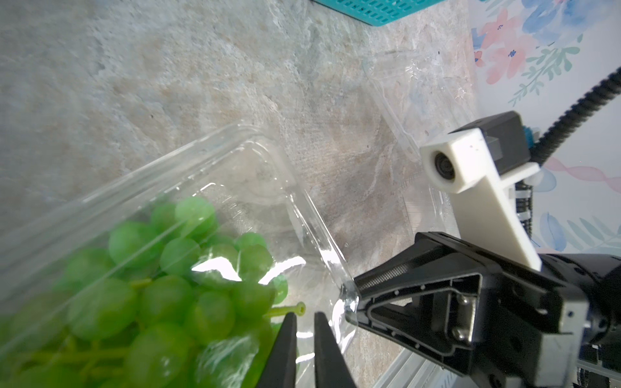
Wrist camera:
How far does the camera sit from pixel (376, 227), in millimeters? Roughly 255 mm from the viewpoint.
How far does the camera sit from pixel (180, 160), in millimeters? Roughly 138 mm from the viewpoint.
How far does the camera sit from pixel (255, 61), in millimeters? Roughly 172 mm from the viewpoint.
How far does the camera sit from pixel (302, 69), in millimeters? Roughly 200 mm from the viewpoint.
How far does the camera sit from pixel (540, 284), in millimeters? Roughly 98 mm from the viewpoint.
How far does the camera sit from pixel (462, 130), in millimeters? Roughly 119 mm from the viewpoint.
